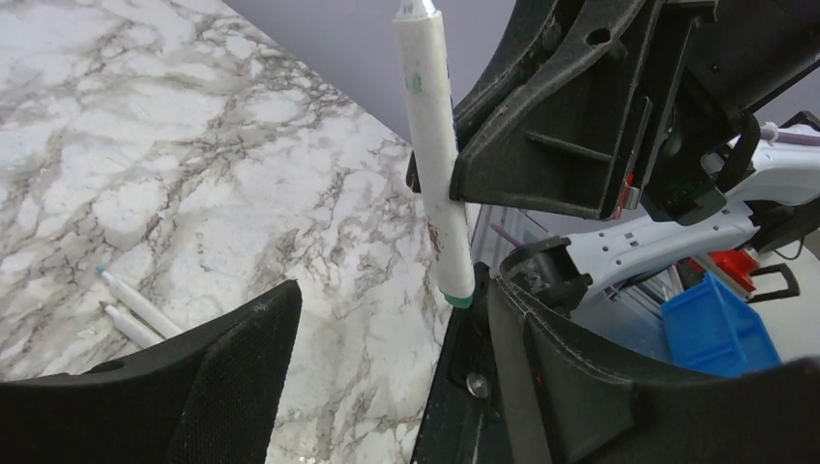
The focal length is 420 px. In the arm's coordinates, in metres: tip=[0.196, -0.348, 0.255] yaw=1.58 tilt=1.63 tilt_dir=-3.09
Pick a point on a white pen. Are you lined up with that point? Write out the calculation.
White pen: pixel (417, 23)
Spot straight below the gripper: (393, 289)
Error right in the image ~ -0.038 m, after correcting for the viewing angle (in raw pixels, the point is right of the landing spot)
Error up in the image ~ 0.014 m
Image right, in the arm's axes = (cos(yaw), sin(yaw)) = (cos(1.58), sin(1.58)) = (-0.009, 1.000)
Image up, in the arm's axes = (-sin(yaw), cos(yaw)) = (-1.000, -0.009)
Move = error right * image right + error up * image up = -0.038 * (-0.009, 1.000) + 0.014 * (-1.000, -0.009) = (-0.014, -0.038) m
Goal = tip + move = (0.196, -0.348) + (-0.014, -0.038) = (0.182, -0.386) m
Length of the move = sqrt((-0.014)**2 + (-0.038)**2) = 0.040 m
Lined up (within 0.02 m)? 0.040 >= 0.02, so no
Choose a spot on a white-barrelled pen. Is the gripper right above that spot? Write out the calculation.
White-barrelled pen: pixel (129, 326)
Spot straight below the gripper: (393, 289)
Error right in the image ~ -0.092 m
Error up in the image ~ 0.074 m, after correcting for the viewing angle (in raw pixels, the point is below the landing spot)
Image right, in the arm's axes = (cos(yaw), sin(yaw)) = (cos(1.58), sin(1.58)) = (-0.009, 1.000)
Image up, in the arm's axes = (-sin(yaw), cos(yaw)) = (-1.000, -0.009)
Move = error right * image right + error up * image up = -0.092 * (-0.009, 1.000) + 0.074 * (-1.000, -0.009) = (-0.073, -0.093) m
Goal = tip + move = (0.196, -0.348) + (-0.073, -0.093) = (0.123, -0.441) m
Length of the move = sqrt((-0.073)**2 + (-0.093)**2) = 0.118 m
Lined up (within 0.02 m)? 0.118 >= 0.02, so no
